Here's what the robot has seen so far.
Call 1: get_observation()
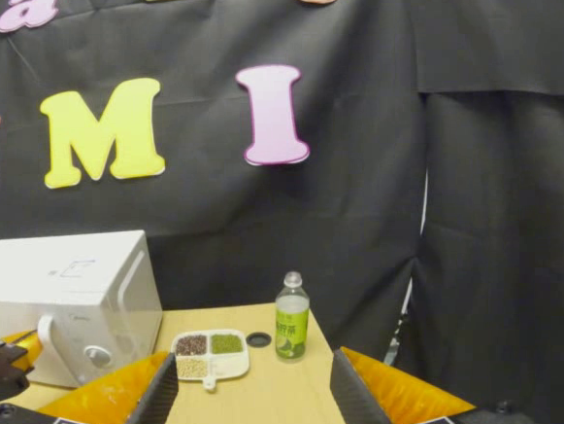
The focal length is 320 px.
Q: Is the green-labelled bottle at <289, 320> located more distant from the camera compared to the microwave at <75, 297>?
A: Yes.
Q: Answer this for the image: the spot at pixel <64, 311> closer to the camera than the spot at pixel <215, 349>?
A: Yes.
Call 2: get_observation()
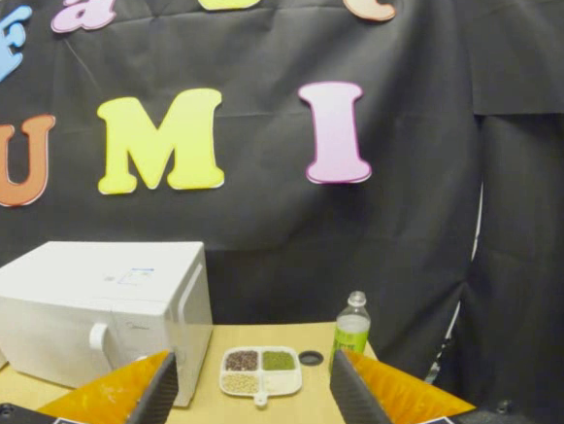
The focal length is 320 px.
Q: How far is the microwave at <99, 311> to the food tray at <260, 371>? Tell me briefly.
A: Around 34.4 centimetres, point to point.
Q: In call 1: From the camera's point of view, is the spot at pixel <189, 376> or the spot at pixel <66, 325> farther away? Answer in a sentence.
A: The more distant is the spot at pixel <189, 376>.
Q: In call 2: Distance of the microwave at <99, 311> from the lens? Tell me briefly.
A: Estimated at 35.6 centimetres.
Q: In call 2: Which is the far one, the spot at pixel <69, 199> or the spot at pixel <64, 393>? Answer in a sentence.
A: It would be the spot at pixel <69, 199>.
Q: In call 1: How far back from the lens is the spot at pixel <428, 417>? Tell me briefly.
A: 7.5 centimetres, roughly.
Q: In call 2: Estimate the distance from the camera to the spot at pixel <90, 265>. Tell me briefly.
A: Depth: 49.9 centimetres.
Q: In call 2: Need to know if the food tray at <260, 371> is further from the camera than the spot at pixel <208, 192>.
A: No.
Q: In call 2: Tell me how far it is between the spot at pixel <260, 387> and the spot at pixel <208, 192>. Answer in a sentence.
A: It comes to 55.7 centimetres.
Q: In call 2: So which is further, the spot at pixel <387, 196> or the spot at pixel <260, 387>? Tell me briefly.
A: The spot at pixel <387, 196>, I'd say.
